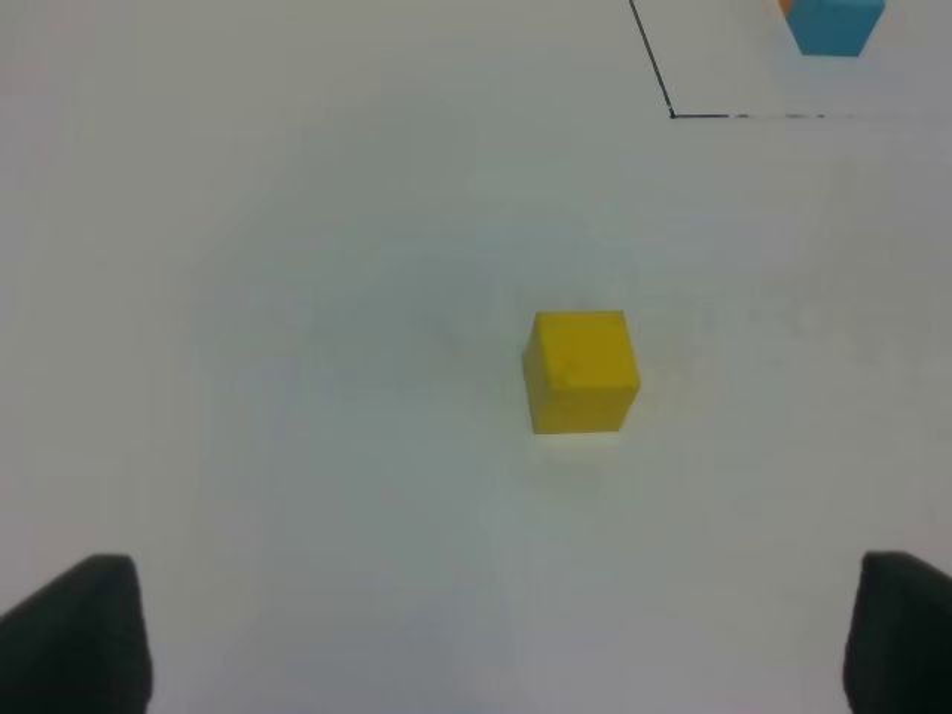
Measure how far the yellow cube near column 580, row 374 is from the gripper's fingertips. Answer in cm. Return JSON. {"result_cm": 25.5}
